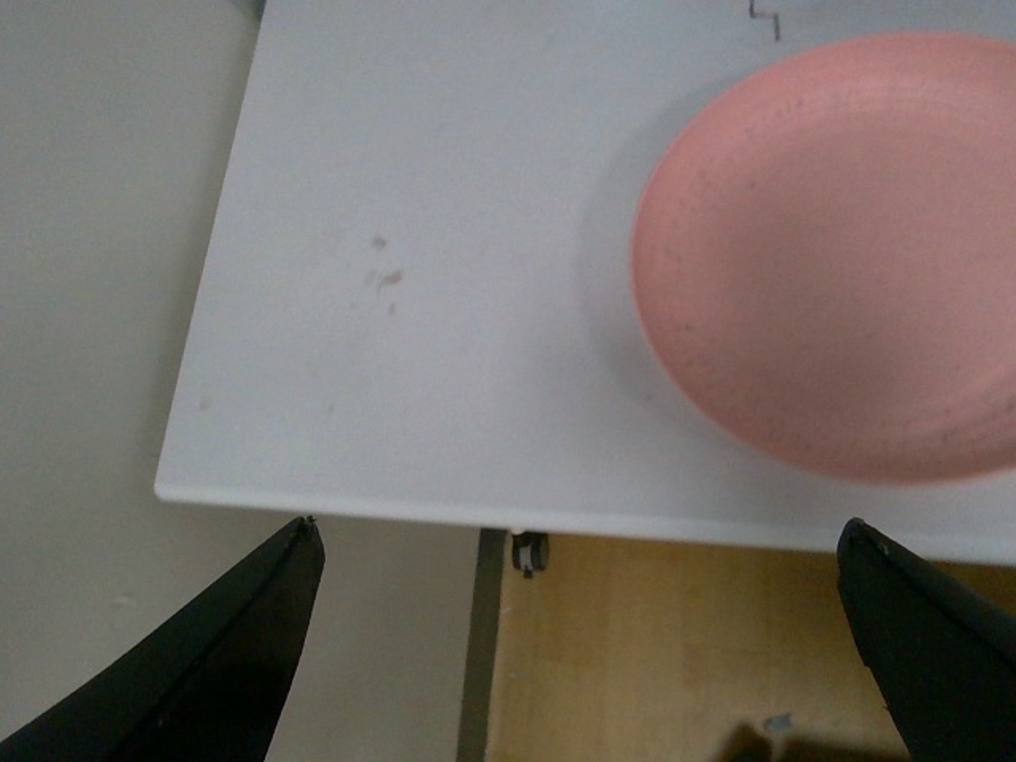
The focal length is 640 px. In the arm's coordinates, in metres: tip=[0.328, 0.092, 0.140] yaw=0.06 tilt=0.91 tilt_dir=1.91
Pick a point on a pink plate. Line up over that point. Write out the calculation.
Pink plate: at (842, 253)
Where the gripper would land: (714, 609)
Gap right in the picture ~ 0.094 m
Gap up in the picture ~ 0.160 m
Picture right, in the arm's axes = (cos(yaw), sin(yaw)) = (cos(0.06), sin(0.06)) = (0.998, 0.060)
Picture up, in the arm's axes = (-sin(yaw), cos(yaw)) = (-0.060, 0.998)
Move = gap right * picture right + gap up * picture up = 0.094 * (0.998, 0.060) + 0.160 * (-0.060, 0.998) = (0.084, 0.165) m
New position = tip + move = (0.328, 0.092) + (0.084, 0.165) = (0.412, 0.257) m
Distance to move = sqrt(0.084**2 + 0.165**2) = 0.185 m
Lined up before the move (within 0.02 m)? 0.185 >= 0.02, so no
